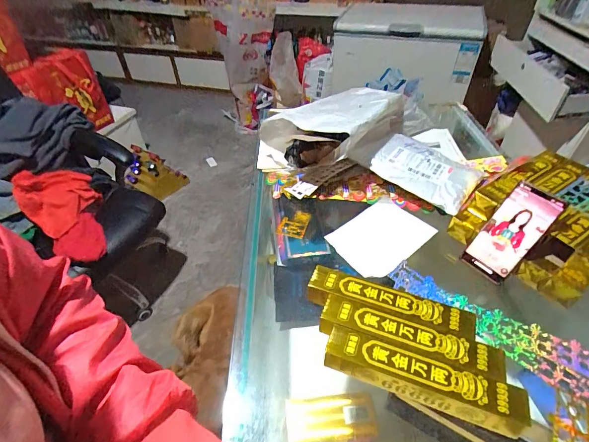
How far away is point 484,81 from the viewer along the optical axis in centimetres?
184.7

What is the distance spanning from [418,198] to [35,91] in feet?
5.463

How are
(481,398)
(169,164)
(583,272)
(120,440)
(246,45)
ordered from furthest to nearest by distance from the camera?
1. (169,164)
2. (246,45)
3. (583,272)
4. (481,398)
5. (120,440)

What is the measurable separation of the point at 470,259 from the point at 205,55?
2.469 m

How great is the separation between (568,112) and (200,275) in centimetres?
166.5

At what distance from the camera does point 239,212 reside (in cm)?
203.3

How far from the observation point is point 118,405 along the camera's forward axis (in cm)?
25.4

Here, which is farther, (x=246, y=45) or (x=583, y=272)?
(x=246, y=45)

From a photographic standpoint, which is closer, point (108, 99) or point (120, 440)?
point (120, 440)

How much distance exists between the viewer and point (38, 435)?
18.3 cm

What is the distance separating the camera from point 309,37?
1771 mm

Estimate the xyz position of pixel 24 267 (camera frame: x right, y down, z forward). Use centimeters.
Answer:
(-22.3, 3.8, 27.6)

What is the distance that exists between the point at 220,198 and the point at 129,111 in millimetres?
733

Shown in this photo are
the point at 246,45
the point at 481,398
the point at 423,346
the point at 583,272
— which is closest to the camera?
the point at 481,398

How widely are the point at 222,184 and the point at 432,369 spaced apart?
79.36 inches

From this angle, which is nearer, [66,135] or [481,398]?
[481,398]

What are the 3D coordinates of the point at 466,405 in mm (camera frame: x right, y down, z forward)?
(197, 212, 384)

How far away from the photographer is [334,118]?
71.0cm

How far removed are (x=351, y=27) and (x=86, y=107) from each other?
1.314 metres

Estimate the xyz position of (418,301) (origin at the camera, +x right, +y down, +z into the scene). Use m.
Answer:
(0.177, 0.115, 0.477)

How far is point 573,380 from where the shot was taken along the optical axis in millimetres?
424

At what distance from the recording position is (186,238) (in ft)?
6.198

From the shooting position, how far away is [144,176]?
2.068m
